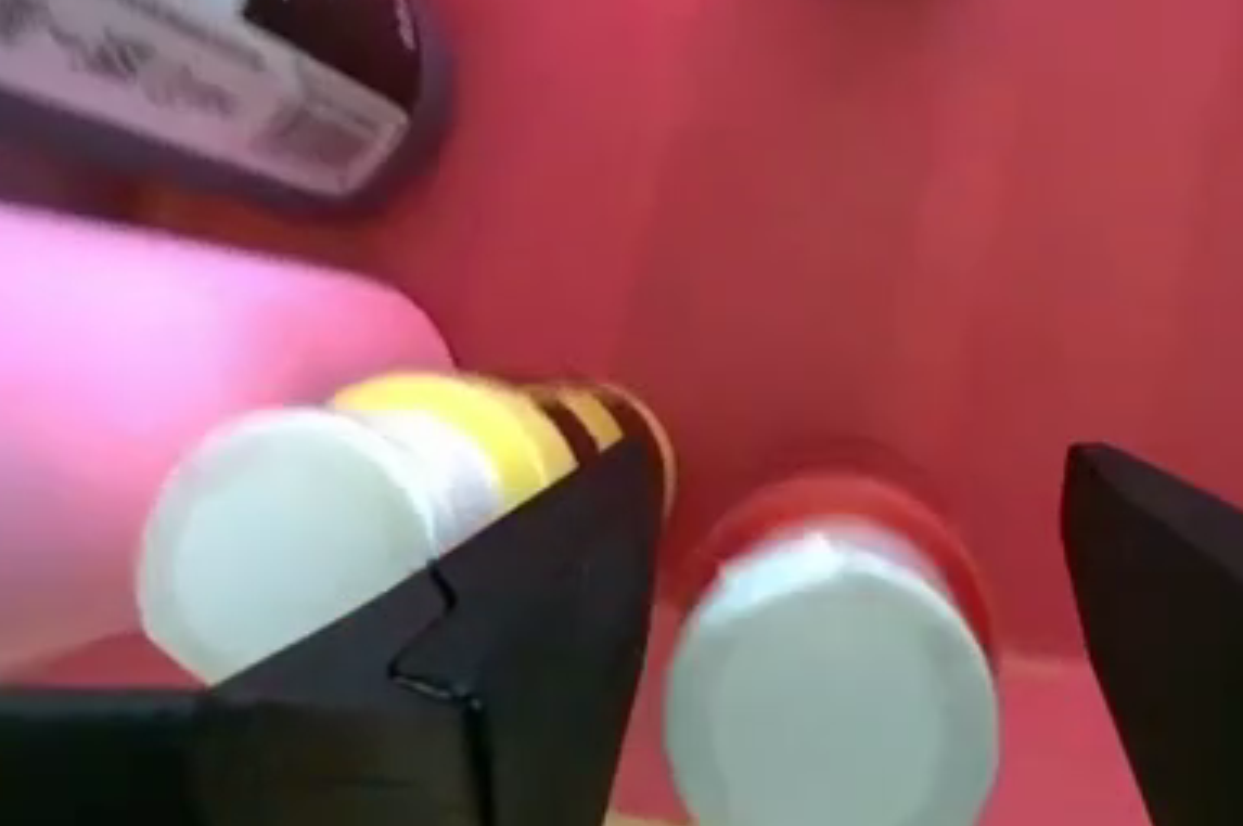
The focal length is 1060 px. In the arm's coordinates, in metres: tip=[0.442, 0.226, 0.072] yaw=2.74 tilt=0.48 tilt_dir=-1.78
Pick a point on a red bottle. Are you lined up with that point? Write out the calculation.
Red bottle: pixel (818, 665)
Spot straight below the gripper: (858, 486)
Error right in the image ~ -0.003 m
Error up in the image ~ -0.012 m
Image right, in the arm's axes = (cos(yaw), sin(yaw)) = (cos(2.74), sin(2.74)) = (-0.920, 0.391)
Image up, in the arm's axes = (-sin(yaw), cos(yaw)) = (-0.391, -0.920)
Move = error right * image right + error up * image up = -0.003 * (-0.920, 0.391) + (-0.012) * (-0.391, -0.920) = (0.007, 0.010) m
Goal = tip + move = (0.442, 0.226) + (0.007, 0.010) = (0.449, 0.236) m
Distance to move = sqrt(0.007**2 + 0.010**2) = 0.012 m
Lined up (within 0.02 m)? 0.012 < 0.02, so yes
